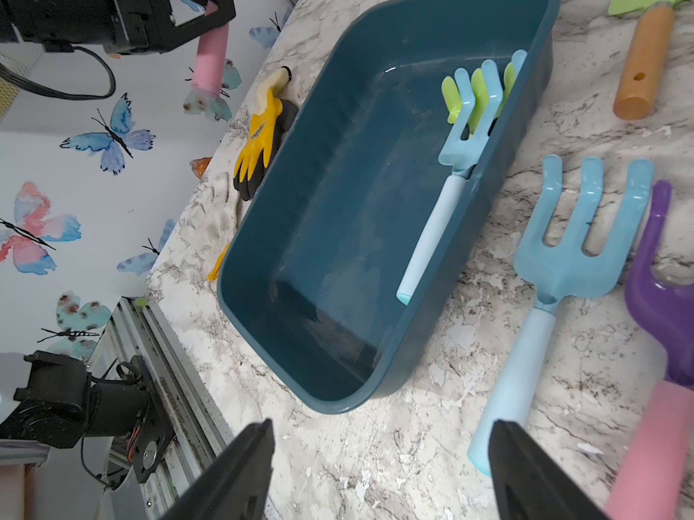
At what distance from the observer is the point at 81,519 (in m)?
0.50

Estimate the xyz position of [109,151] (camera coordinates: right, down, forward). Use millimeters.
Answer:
(-442, -191, 643)

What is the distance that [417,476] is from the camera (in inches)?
9.27

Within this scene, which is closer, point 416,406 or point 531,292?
point 531,292

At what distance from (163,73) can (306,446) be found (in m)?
0.69

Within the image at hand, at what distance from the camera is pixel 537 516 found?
6.7 cm

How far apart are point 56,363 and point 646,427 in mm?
571

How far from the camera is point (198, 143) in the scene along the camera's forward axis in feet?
2.38

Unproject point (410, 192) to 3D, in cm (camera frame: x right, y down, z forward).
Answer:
(6.5, -6.3, 32.2)

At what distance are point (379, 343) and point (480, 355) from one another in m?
0.09

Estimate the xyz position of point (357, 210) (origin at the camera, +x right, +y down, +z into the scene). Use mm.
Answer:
(14, -52, 359)

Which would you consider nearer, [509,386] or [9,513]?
[509,386]

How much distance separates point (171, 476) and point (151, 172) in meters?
0.53

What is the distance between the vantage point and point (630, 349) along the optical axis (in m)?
0.18

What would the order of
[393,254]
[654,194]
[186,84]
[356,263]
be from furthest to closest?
[186,84]
[356,263]
[393,254]
[654,194]

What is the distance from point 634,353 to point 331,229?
0.28 m

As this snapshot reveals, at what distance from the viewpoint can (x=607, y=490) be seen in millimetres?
169

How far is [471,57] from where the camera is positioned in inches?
12.55

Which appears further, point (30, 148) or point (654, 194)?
point (30, 148)

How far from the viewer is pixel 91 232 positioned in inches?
26.13

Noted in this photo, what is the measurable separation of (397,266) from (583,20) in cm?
26.3

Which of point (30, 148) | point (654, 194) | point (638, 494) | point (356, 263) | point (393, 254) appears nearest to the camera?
point (638, 494)

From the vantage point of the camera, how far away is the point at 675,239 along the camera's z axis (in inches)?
7.23
